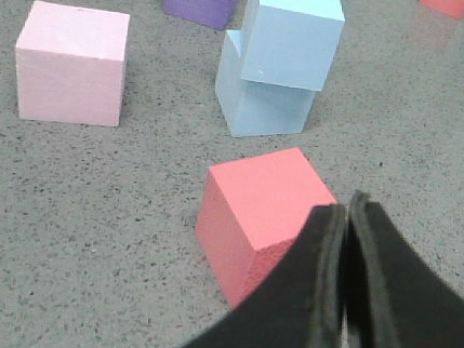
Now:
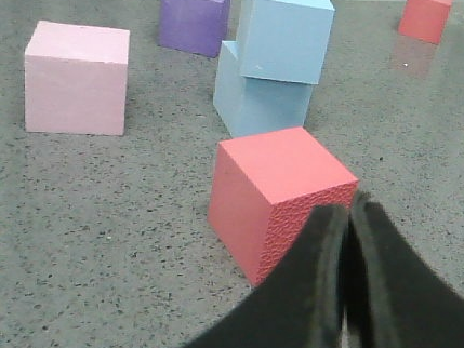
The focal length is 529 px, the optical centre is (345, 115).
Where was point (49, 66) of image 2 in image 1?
[41, 59]
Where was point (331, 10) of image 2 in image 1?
[341, 19]
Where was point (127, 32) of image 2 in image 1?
[127, 16]
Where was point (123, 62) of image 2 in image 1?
[119, 57]
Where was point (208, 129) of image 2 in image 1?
[206, 121]
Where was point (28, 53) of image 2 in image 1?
[20, 45]
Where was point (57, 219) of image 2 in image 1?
[44, 227]
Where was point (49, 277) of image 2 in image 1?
[30, 295]
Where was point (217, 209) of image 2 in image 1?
[204, 229]
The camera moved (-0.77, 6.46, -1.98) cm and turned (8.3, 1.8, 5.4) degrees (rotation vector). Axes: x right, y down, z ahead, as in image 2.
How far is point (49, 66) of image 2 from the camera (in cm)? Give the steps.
Match in image 1: (41, 59)
Lens distortion: small
Without the rotation = (41, 59) rotated by (-8.3, -1.8, -5.4) degrees = (18, 166)
Disparity in y = 166 - 66 = 100 px
Pixels from centre = 166 - 115 = 51 px
Depth = (focal length * move down - pixels from centre * move ahead) / disparity = (529 * 6.46 - 51 * (-1.98)) / 100 = (3417.34 - (-100.98)) / 100 = 3518.32 / 100 = 35.2 cm
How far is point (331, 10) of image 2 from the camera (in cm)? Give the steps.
Match in image 1: (341, 19)
Lens distortion: small
Without the rotation = (341, 19) rotated by (-8.3, -1.8, -5.4) degrees = (319, 98)
Disparity in y = 98 - 10 = 88 px
Pixels from centre = 98 - 115 = -17 px
Depth = (focal length * move down - pixels from centre * move ahead) / disparity = (529 * 6.46 - (-17) * (-1.98)) / 88 = (3417.34 - 33.66) / 88 = 3383.68 / 88 = 38.5 cm
